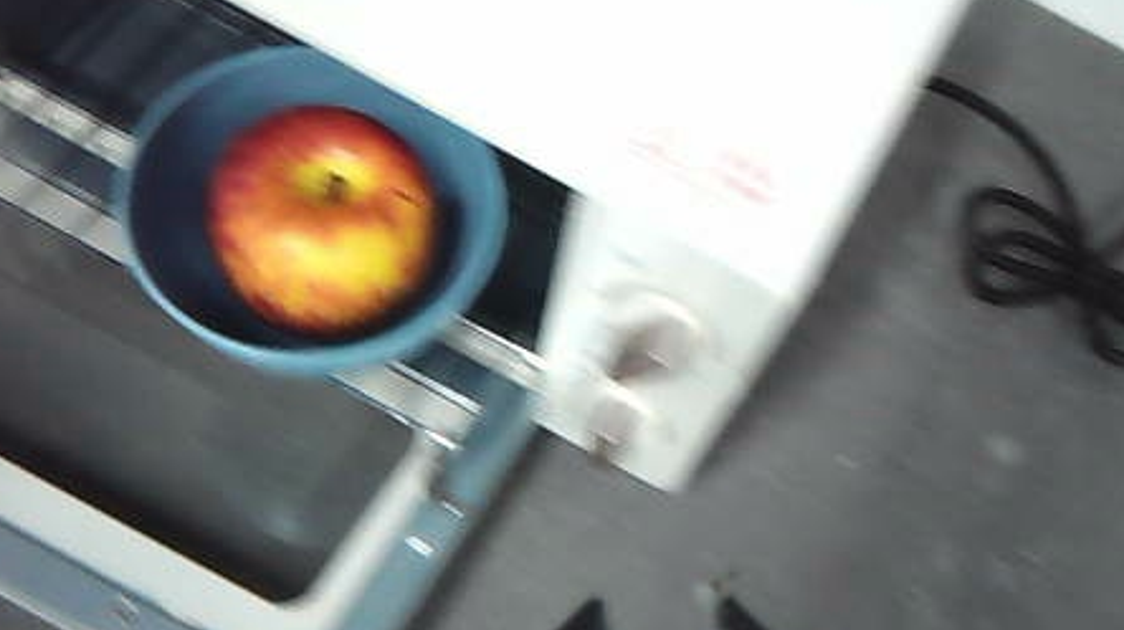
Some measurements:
I'd like to know the width of the apple. Reply in plain English.
Answer: A grasp on the apple requires a jaw opening of about 6.9 cm.
How far is the oven at (684, 29) away from the blue bowl at (183, 132)? Reply in plain English.
Answer: The oven at (684, 29) and the blue bowl at (183, 132) are 17.0 cm apart.
Estimate the camera's range to the oven. Reply in plain English.
Answer: From the look of it, the oven is 33.7 cm from the camera.
